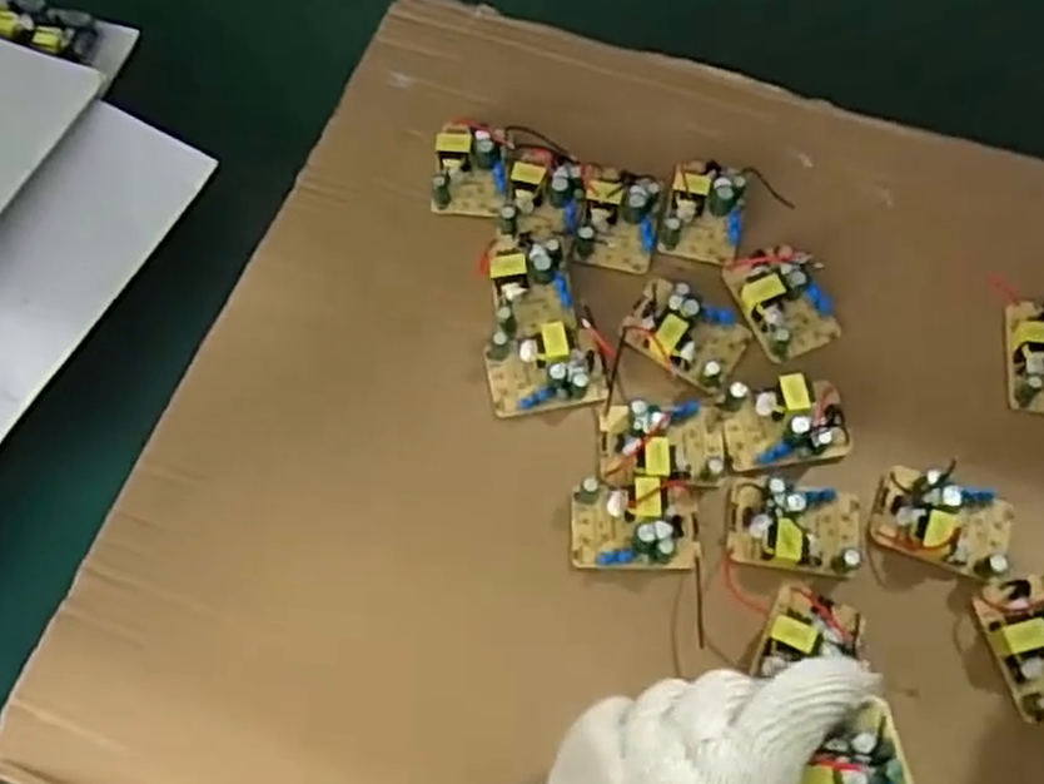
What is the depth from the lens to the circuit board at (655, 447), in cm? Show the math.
Opposite edges: (598, 442), (724, 442)
Physical size parallel to the image plane ≈ 5.3 cm
Size in pixels = 724 − 598 = 126 px
Focal length ≈ 950 px
Depth = focal length × physical size / size in pixels = 950 × 5.3 / 126 = 40.0 cm
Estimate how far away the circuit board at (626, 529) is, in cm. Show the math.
Opposite edges: (569, 524), (697, 524)
Physical size parallel to the image plane ≈ 5.2 cm
Size in pixels = 697 − 569 = 128 px
Depth = focal length × physical size / size in pixels = 950 × 5.2 / 128 = 38.6 cm
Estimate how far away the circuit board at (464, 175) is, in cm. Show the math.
Opposite edges: (467, 123), (467, 216)
Physical size parallel to the image plane ≈ 4.4 cm
Size in pixels = 216 − 123 = 93 px
Depth = focal length × physical size / size in pixels = 950 × 4.4 / 93 = 44.9 cm
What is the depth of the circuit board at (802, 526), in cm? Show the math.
Opposite edges: (726, 514), (862, 534)
Physical size parallel to the image plane ≈ 5.6 cm
Size in pixels = √((862 − 726)² + (534 − 514)²) = 137 px
Depth = focal length × physical size / size in pixels = 950 × 5.6 / 137 = 38.8 cm
